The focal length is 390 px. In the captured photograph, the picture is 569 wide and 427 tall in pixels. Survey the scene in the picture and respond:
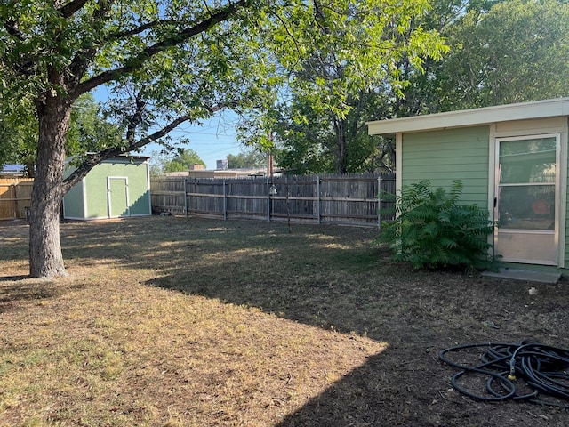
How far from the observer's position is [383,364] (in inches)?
125

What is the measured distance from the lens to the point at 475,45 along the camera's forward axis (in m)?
13.1

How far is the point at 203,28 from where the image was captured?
18.2 feet

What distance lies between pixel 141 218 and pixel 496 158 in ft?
46.0

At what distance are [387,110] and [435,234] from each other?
1162cm

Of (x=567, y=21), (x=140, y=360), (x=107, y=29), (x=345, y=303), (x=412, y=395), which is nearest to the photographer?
(x=412, y=395)

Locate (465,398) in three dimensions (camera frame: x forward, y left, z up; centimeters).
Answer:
(262, -121, -124)

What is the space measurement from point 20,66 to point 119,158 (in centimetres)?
1209

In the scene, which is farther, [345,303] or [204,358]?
[345,303]

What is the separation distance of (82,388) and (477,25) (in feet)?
49.1

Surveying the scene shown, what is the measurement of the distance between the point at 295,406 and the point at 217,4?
19.9 feet

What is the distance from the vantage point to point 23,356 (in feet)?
11.1

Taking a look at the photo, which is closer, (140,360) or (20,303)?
(140,360)

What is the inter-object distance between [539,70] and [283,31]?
10.0m

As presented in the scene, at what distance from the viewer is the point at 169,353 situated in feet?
11.2

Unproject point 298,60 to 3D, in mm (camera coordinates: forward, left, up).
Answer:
(6773, -238, 2647)

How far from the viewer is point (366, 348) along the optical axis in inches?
137

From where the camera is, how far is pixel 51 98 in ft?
18.3

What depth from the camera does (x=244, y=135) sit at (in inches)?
269

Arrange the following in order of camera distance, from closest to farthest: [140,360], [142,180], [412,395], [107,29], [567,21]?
[412,395] < [140,360] < [107,29] < [567,21] < [142,180]

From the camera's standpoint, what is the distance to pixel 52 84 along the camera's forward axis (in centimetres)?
492

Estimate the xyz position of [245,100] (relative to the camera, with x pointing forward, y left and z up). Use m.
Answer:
(6.41, 0.63, 1.84)

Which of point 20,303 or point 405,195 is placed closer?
point 20,303
